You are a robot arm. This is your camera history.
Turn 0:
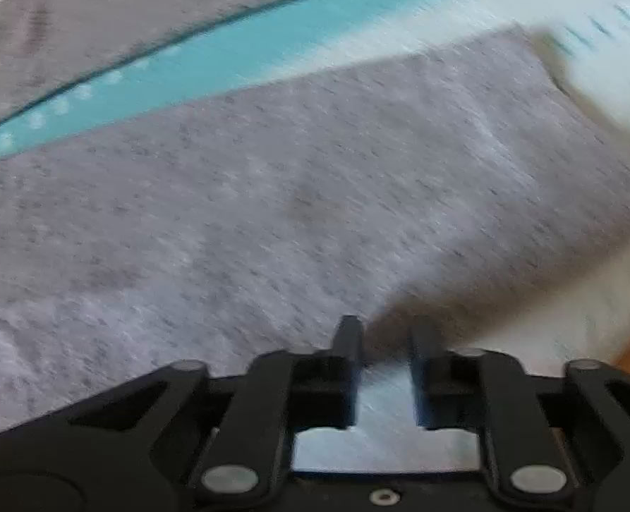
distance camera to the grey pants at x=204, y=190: 8.6 inches
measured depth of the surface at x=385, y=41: 10.6 inches
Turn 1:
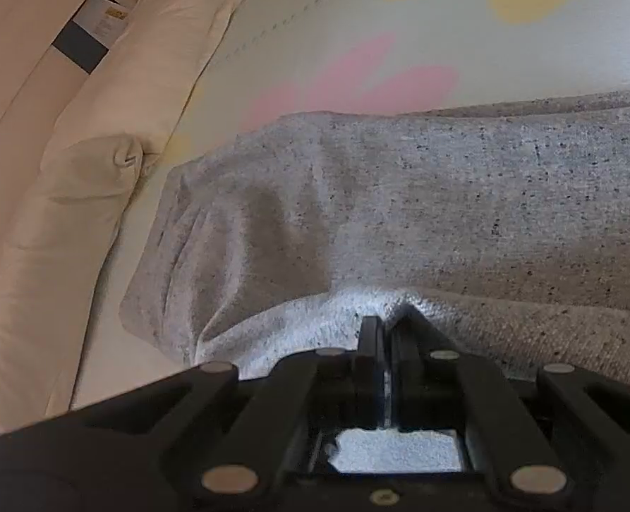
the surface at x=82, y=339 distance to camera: 20.3 inches
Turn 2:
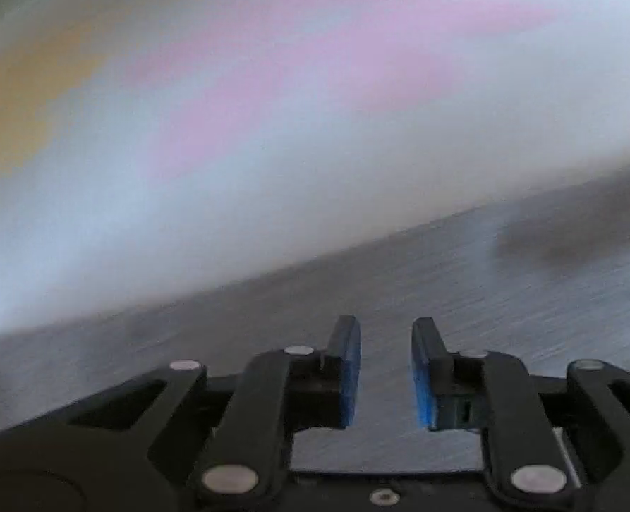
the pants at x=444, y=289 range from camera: 8.8 inches
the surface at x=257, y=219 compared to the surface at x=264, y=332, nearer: the surface at x=264, y=332
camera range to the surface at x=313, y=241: 10.3 inches
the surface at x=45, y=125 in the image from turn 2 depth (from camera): 15.7 inches
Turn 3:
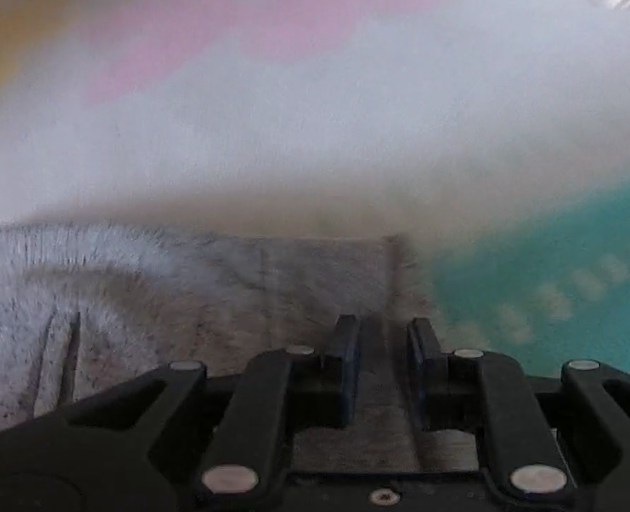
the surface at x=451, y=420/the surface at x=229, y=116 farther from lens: the surface at x=229, y=116
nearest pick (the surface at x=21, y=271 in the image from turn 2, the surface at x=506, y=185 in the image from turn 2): the surface at x=506, y=185 in the image from turn 2
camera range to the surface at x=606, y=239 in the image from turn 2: 8.3 inches
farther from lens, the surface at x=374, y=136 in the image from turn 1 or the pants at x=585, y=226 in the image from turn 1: the surface at x=374, y=136 in the image from turn 1
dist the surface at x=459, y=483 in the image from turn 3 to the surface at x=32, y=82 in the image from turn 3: 19.4 inches
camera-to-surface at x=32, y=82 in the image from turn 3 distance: 16.5 inches
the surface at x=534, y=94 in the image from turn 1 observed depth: 9.9 inches
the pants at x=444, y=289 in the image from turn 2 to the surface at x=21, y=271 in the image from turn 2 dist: 10.6 inches
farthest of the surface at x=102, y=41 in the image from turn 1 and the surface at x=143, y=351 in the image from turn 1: the surface at x=102, y=41 in the image from turn 1
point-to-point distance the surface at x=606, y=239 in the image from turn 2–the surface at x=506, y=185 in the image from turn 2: 2.3 inches
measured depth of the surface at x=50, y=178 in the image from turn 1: 22.7 inches
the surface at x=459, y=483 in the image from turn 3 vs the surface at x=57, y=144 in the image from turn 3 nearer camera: the surface at x=459, y=483 in the image from turn 3
